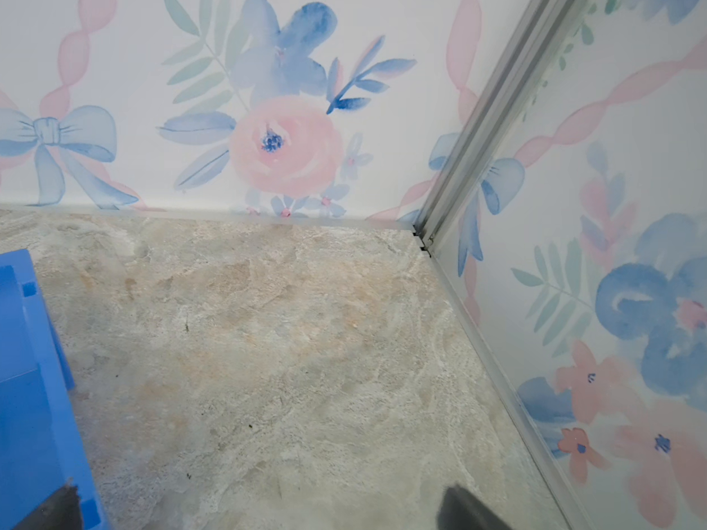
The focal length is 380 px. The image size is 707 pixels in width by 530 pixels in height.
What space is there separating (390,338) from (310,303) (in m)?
0.09

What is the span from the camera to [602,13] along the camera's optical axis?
42.8 centimetres

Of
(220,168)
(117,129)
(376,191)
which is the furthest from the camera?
(376,191)

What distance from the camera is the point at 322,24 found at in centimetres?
40.2

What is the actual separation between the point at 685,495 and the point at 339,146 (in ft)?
1.43

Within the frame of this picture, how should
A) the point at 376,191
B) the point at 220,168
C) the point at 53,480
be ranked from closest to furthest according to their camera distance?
the point at 53,480 < the point at 220,168 < the point at 376,191

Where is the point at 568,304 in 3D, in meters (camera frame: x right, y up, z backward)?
(0.208, -0.040, -0.444)

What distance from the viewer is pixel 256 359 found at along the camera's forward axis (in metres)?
0.35

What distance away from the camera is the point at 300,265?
45.0cm

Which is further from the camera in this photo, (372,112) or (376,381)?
(372,112)

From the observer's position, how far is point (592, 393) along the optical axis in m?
0.42

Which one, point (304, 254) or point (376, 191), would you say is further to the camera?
point (376, 191)

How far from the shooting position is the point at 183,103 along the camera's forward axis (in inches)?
15.64

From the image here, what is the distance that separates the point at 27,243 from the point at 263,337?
27.2cm

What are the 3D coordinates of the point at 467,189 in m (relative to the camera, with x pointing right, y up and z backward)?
(0.143, 0.092, -0.564)

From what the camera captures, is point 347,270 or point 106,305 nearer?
point 106,305

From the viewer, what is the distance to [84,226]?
0.38 m

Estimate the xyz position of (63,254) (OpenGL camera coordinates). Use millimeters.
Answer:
(-307, 12, -347)

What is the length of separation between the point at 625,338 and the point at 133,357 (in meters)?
0.44

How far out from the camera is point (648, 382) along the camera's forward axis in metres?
0.38

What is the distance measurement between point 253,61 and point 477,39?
0.808 ft

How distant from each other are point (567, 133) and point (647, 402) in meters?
0.24

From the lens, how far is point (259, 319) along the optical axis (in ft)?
1.24
